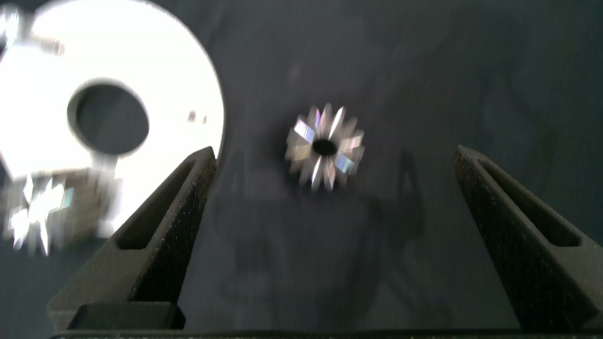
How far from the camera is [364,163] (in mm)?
191

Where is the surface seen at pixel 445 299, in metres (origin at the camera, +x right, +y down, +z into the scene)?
(0.092, 0.086, 0.200)

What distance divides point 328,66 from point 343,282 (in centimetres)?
13.7

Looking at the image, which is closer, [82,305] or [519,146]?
[82,305]

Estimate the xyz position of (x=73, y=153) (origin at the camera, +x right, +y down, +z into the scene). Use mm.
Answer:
(-142, -10, 185)

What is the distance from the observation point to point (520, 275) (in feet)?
0.277

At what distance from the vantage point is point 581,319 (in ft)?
0.214

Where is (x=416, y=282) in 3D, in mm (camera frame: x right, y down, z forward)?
(73, 73, 199)

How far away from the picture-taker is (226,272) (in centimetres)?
20.0

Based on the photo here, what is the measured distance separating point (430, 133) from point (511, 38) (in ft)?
0.241

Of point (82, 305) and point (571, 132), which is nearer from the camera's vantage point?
point (82, 305)

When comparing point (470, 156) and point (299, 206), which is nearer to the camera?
point (470, 156)

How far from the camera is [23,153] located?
18.3cm

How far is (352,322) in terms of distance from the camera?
0.665 ft

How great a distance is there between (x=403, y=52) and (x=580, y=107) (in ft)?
0.376

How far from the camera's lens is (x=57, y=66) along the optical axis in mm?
179

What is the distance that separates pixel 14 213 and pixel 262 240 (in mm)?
134

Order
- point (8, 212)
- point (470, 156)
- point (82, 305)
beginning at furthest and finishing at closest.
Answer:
point (8, 212), point (470, 156), point (82, 305)

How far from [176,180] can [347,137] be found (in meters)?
0.110

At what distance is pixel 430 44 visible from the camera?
0.183 m

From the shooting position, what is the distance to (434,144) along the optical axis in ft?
0.622

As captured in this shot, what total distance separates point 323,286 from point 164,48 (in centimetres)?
17.7

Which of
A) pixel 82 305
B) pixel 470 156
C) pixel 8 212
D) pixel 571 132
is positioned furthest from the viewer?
pixel 571 132
